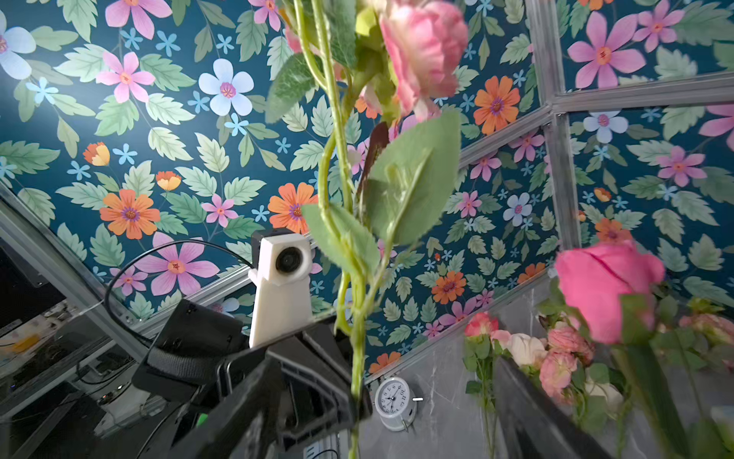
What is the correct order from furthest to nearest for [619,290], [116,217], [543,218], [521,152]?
[543,218] > [521,152] > [116,217] > [619,290]

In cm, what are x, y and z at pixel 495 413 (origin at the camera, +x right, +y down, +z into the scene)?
(22.3, 33.9, 49.2)

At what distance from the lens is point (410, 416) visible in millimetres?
545

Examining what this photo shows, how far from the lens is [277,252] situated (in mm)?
194

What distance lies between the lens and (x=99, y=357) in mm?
600

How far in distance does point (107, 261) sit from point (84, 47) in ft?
1.10

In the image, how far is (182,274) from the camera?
1.715ft

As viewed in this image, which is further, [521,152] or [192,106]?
[521,152]

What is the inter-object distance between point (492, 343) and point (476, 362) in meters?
0.05

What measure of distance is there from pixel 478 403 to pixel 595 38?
689mm

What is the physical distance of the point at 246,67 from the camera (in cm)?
44.9

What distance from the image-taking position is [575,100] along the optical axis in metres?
0.54

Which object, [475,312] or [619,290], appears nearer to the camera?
[619,290]

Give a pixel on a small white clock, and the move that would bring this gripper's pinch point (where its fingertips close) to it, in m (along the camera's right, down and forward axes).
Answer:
[395, 399], offset (0.035, 0.301, 0.458)

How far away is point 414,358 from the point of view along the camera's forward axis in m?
0.66

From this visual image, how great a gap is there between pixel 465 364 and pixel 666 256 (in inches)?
18.20

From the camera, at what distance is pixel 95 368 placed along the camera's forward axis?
1.960 ft

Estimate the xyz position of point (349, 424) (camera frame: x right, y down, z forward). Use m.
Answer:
(-0.015, 0.098, 0.135)
